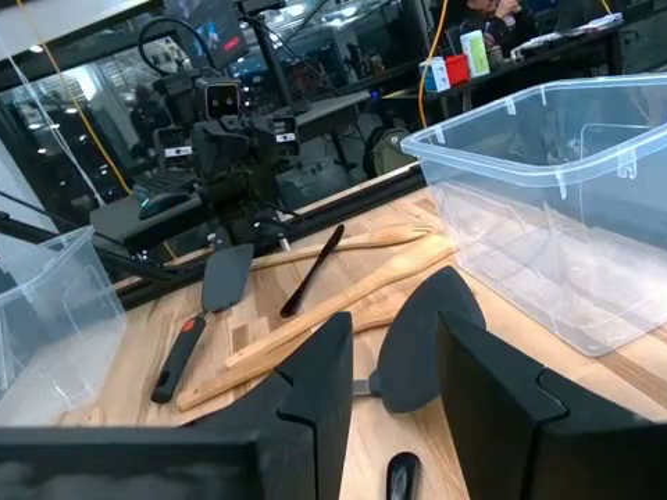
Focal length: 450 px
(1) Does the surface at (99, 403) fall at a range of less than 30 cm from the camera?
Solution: No
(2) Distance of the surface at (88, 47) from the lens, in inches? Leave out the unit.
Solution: 139.5
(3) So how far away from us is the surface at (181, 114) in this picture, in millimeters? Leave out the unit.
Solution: 611
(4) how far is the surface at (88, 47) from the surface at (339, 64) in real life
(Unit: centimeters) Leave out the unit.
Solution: 194.9
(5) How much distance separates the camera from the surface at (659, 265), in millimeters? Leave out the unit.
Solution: 276
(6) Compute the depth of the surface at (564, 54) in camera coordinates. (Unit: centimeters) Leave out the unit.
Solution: 274.8
